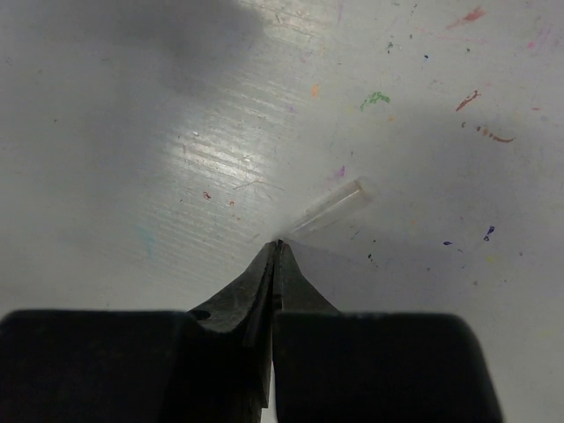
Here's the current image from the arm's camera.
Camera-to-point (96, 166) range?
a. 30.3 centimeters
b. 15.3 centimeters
b

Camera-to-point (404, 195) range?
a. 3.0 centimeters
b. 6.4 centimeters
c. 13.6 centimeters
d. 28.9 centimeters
c

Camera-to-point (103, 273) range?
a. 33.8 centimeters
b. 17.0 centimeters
b

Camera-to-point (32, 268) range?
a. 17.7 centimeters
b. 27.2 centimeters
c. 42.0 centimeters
a

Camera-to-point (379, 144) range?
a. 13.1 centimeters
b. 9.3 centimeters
a

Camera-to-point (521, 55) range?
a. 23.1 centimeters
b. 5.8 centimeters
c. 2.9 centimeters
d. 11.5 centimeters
d

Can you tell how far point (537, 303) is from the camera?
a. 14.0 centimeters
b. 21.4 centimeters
a

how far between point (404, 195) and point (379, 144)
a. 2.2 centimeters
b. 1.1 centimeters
a

